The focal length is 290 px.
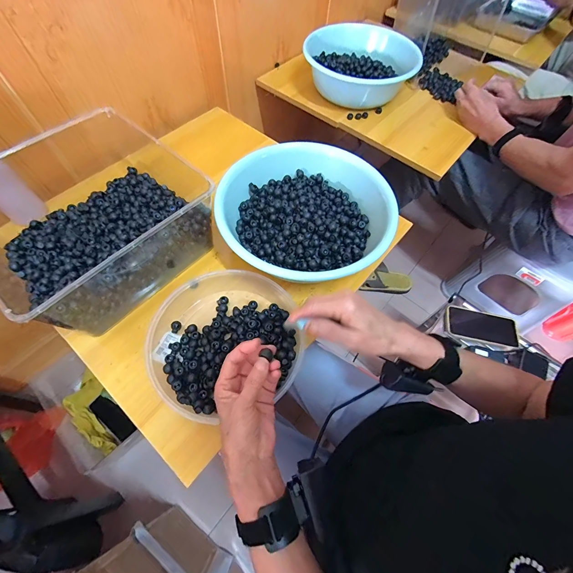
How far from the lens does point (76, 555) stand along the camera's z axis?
0.53m

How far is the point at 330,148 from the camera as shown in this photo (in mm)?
542

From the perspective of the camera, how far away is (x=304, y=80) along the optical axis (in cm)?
79.9

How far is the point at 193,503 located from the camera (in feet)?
2.52

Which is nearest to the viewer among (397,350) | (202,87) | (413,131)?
(397,350)

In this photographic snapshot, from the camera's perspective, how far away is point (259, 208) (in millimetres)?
538

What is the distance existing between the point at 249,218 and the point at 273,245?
3.16 inches

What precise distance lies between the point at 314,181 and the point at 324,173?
26 mm

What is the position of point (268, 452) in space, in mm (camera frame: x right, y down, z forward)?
(-19, 171, 294)

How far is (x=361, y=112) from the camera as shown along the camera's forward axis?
29.60 inches

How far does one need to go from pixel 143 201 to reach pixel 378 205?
43.3 cm

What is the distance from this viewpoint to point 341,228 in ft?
1.69

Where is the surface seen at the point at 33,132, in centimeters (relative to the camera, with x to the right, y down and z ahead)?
(-46.3, -28.1, 52.2)

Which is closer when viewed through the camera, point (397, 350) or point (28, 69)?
point (397, 350)

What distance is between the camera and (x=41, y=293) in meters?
0.39

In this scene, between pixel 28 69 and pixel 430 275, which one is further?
pixel 430 275

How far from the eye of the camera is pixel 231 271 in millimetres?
473

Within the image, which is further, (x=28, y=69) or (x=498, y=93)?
(x=498, y=93)

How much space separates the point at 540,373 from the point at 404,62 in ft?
2.73

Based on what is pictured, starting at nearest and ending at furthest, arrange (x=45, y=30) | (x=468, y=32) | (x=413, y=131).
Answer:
1. (x=45, y=30)
2. (x=413, y=131)
3. (x=468, y=32)

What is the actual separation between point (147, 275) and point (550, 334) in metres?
1.29

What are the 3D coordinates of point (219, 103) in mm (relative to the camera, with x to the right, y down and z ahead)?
(-186, -506, 790)

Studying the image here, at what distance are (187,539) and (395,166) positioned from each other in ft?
3.69
